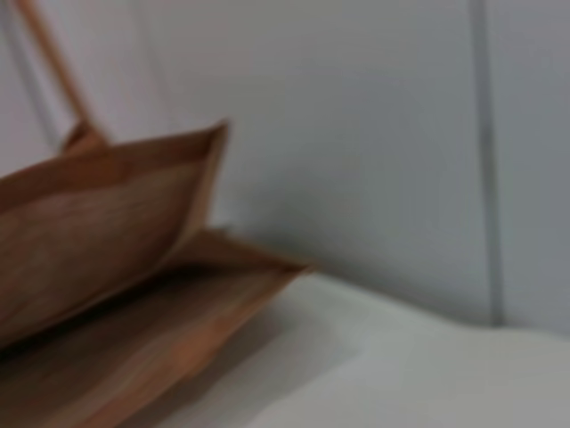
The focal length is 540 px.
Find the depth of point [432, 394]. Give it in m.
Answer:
About 0.352 metres.
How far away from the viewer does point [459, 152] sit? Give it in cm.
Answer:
Maybe 37.8 centimetres.
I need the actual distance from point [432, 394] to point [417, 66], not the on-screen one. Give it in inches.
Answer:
I'd say 8.6 inches.
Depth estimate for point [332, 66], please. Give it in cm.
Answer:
Around 42.4 centimetres.
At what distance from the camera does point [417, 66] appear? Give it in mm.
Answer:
372 millimetres from the camera.
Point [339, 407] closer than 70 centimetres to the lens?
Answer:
yep
